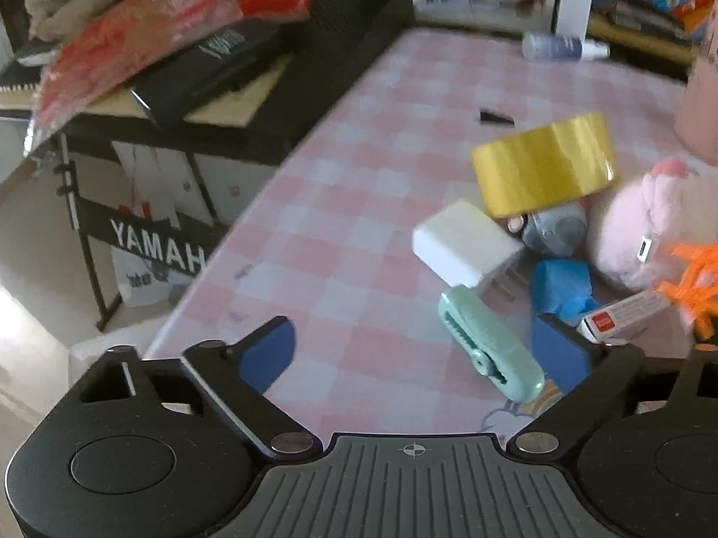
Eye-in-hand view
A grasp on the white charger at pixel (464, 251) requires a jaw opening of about 5.3 cm.
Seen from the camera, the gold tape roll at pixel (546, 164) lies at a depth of 21.7 cm.
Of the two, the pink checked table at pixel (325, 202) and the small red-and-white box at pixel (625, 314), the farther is the pink checked table.
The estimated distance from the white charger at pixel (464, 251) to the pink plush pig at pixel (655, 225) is 10.3 cm.
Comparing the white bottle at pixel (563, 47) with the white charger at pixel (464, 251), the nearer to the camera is the white charger.
